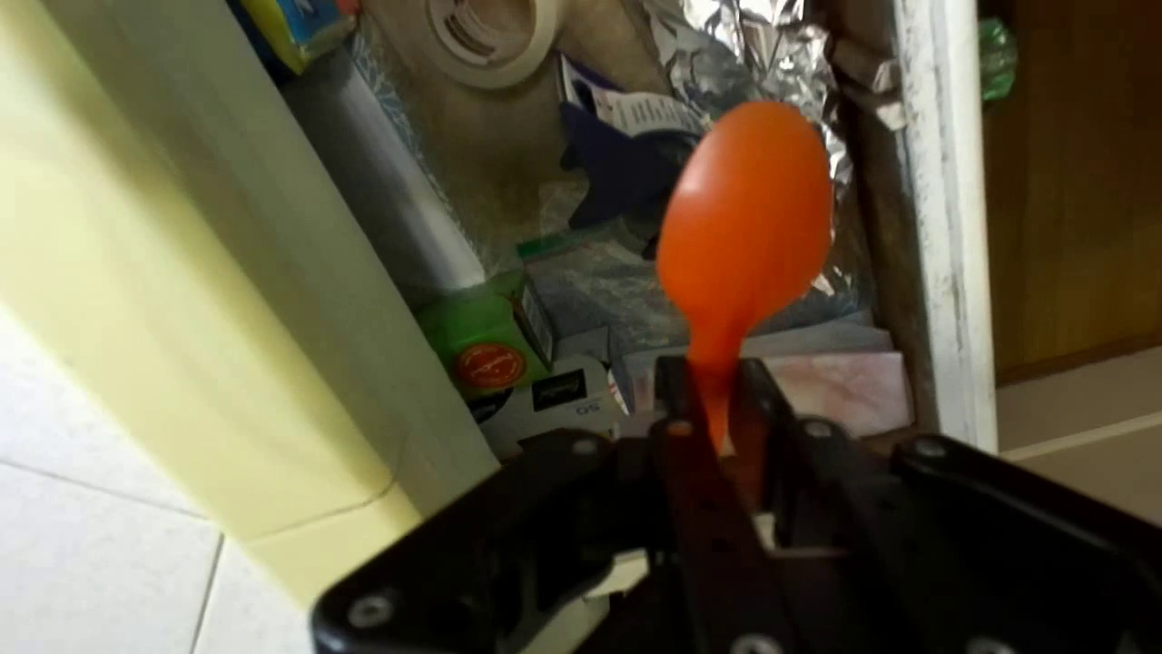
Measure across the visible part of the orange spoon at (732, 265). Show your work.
Real size ~ 3.6 cm
Edge pixels: (662, 226), (793, 299)
Apparent size = sqrt((793 - 662)**2 + (299 - 226)**2) = 150 px
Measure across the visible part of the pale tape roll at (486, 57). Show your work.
Real size ~ 5.3 cm
Edge pixels: (421, 44), (552, 44)
Apparent size = 552 - 421 = 131 px
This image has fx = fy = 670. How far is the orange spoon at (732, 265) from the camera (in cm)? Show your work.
Distance from the camera = focal length * real size / apparent size = 670 * 3.6 / 150 = 16.1 cm
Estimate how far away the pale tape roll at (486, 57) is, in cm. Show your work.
Distance from the camera = focal length * real size / apparent size = 670 * 5.3 / 131 = 27.1 cm
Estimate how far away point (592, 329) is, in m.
0.401
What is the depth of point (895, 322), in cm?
34.5
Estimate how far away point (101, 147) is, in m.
0.133
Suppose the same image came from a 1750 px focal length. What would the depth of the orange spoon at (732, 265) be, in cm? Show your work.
Distance from the camera = focal length * real size / apparent size = 1750 * 3.6 / 150 = 42.0 cm
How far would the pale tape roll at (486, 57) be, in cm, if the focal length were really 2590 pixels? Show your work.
Distance from the camera = focal length * real size / apparent size = 2590 * 5.3 / 131 = 104.8 cm
